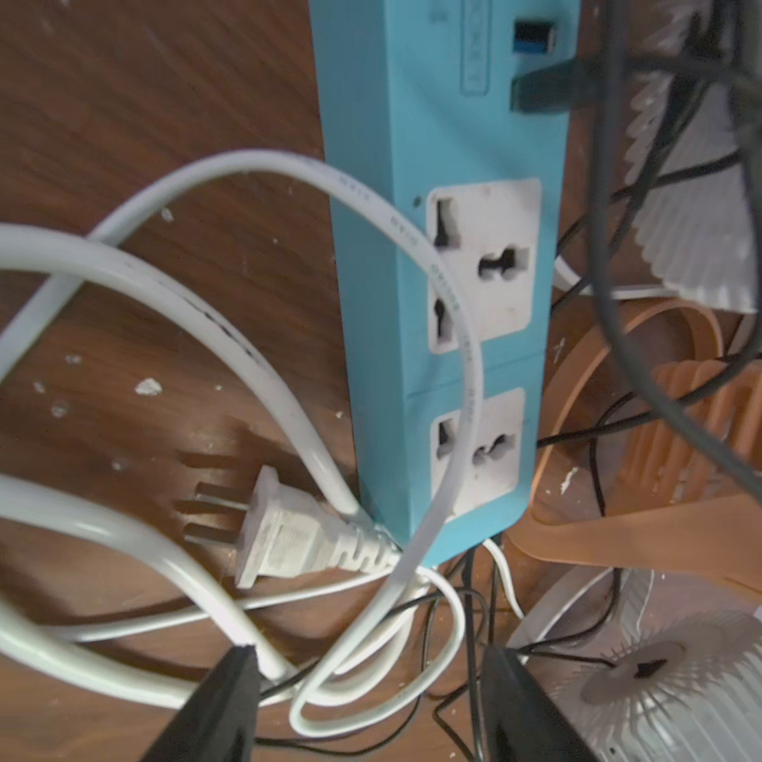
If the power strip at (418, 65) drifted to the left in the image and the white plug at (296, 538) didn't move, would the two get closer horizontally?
yes
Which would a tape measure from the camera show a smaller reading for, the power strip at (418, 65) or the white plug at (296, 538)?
the power strip
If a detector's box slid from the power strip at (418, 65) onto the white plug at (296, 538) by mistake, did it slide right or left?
left
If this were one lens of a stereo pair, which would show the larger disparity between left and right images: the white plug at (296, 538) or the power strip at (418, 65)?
the power strip
